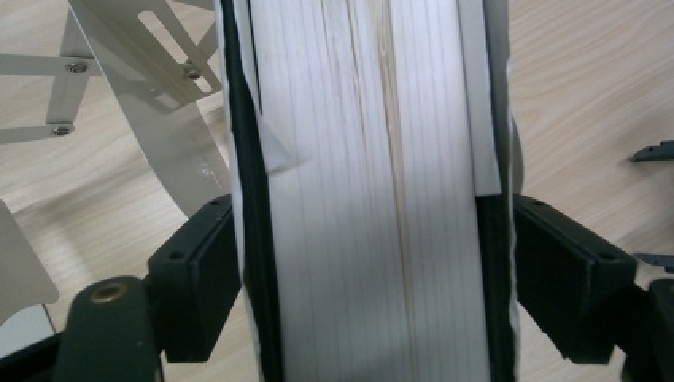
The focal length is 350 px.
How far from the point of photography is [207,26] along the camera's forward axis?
0.870 ft

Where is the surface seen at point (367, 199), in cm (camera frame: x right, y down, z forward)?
(0.6, 0.2, 7.1)

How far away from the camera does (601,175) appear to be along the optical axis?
29.1 centimetres

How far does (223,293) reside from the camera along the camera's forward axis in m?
0.080

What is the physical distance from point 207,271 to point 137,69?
0.112 metres

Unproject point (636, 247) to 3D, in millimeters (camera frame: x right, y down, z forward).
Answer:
(253, 47, 289)

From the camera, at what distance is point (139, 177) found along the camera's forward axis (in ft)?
0.823

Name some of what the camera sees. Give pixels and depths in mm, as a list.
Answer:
- book (374,191): 71 mm

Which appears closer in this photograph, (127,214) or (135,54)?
(135,54)

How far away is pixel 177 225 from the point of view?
9.90 inches

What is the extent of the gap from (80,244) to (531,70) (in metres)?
0.378

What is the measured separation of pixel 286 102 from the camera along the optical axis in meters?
0.070

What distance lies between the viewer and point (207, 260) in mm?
72

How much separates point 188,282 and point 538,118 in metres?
0.308

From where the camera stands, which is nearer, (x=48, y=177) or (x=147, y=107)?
(x=147, y=107)

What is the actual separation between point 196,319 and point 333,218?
3.3cm

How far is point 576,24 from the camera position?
11.76 inches

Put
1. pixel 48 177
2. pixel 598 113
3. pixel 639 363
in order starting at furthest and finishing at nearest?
pixel 598 113, pixel 48 177, pixel 639 363
